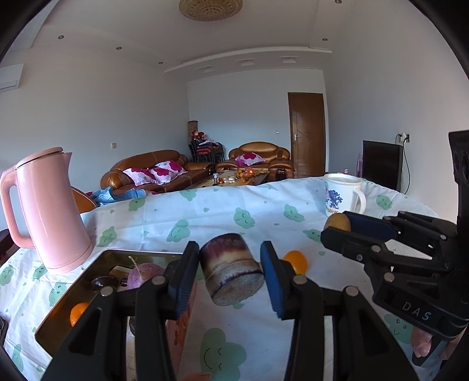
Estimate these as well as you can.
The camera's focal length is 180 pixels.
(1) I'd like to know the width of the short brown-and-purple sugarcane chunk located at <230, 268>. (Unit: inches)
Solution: 1.3 in, roughly.
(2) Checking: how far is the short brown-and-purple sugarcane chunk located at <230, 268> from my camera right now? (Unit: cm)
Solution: It's roughly 9.5 cm from the lens.
